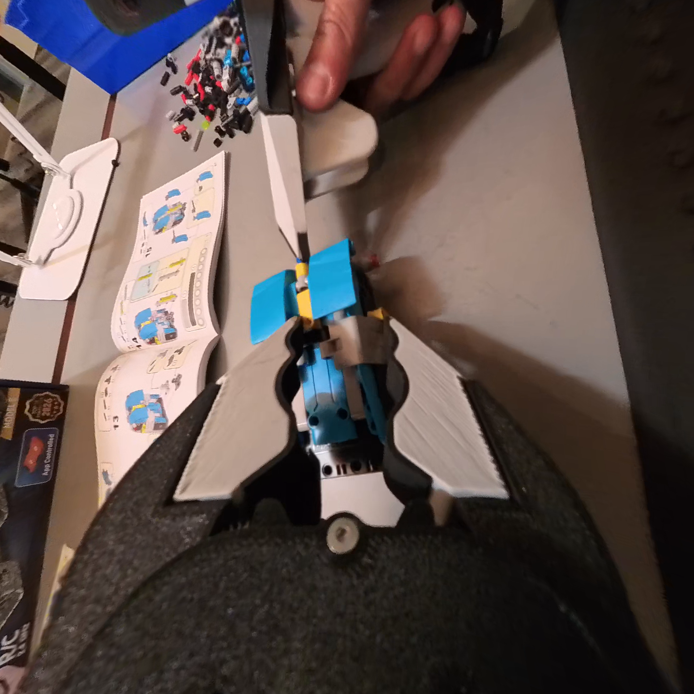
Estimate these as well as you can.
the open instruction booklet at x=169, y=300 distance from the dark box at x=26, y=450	21.3 cm
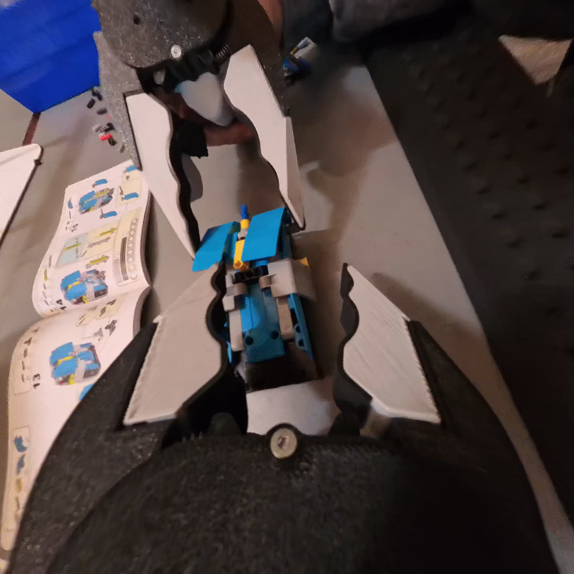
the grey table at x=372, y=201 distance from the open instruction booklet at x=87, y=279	27.9 cm
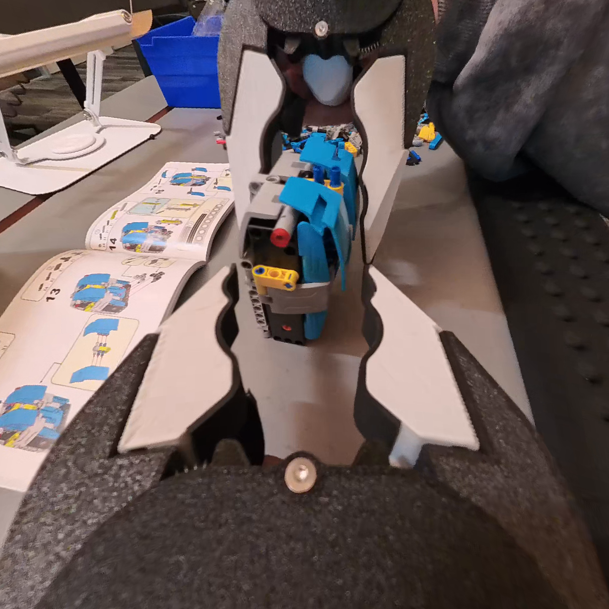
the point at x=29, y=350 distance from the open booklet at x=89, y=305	4.6 cm
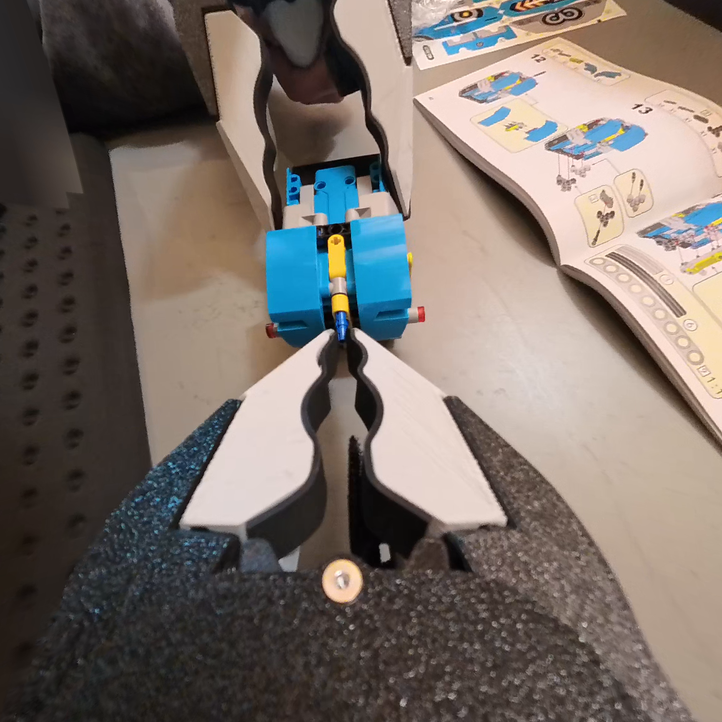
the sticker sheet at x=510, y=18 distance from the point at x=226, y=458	41.7 cm
